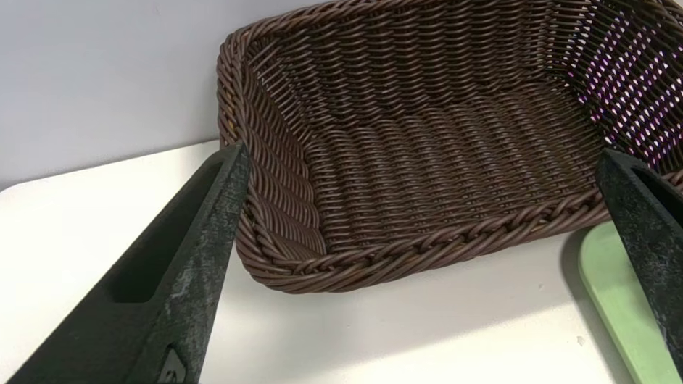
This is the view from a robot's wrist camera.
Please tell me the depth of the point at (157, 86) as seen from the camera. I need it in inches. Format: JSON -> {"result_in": 14.1}
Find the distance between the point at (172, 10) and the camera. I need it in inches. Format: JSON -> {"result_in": 12.3}
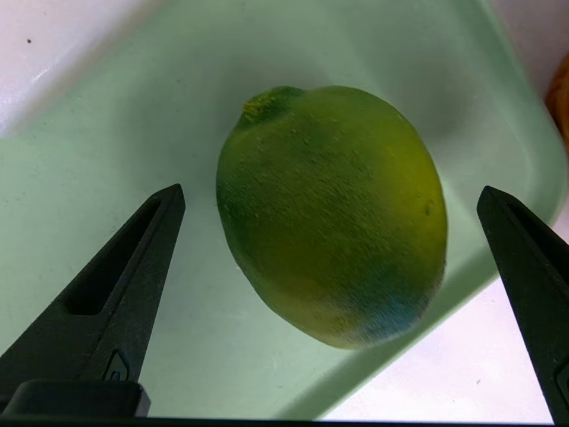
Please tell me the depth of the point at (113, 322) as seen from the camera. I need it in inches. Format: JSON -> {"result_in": 2.9}
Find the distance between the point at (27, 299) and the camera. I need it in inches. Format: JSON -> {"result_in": 5.7}
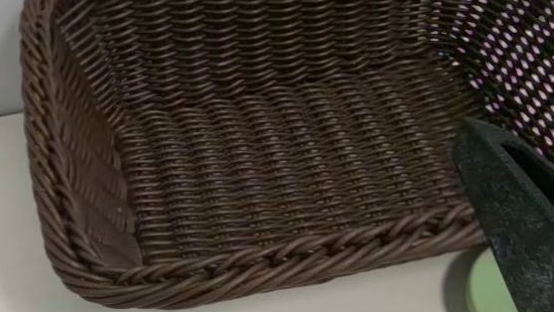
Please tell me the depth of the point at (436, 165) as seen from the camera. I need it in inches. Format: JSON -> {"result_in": 15.3}
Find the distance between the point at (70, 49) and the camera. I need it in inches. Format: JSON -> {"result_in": 13.3}
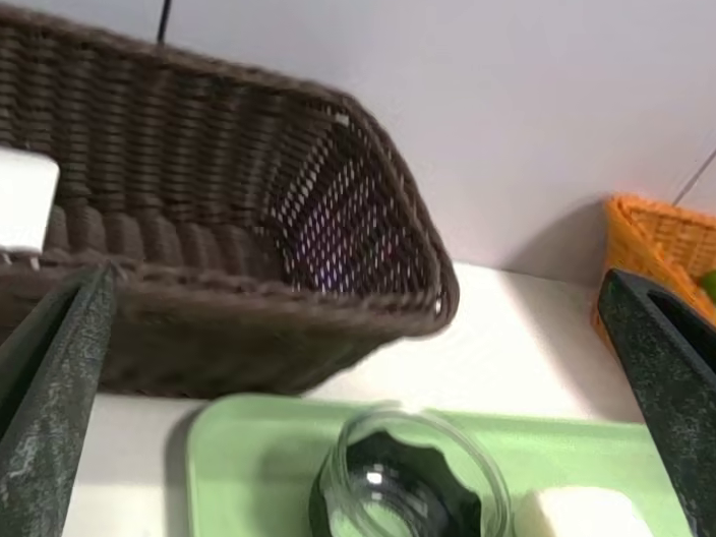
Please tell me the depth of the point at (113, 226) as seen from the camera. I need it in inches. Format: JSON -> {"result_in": 14.6}
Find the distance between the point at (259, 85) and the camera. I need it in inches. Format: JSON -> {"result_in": 14.6}
